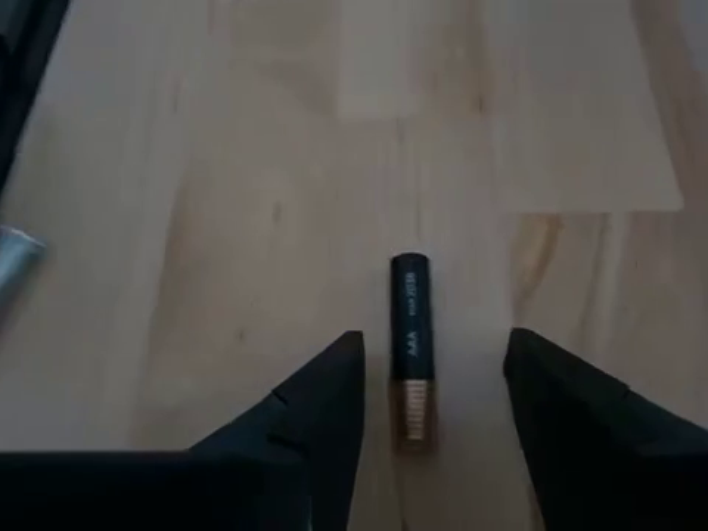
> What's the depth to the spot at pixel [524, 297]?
It's about 11 cm away.
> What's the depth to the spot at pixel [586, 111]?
It's about 13 cm away.
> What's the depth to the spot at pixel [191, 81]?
It's about 16 cm away.
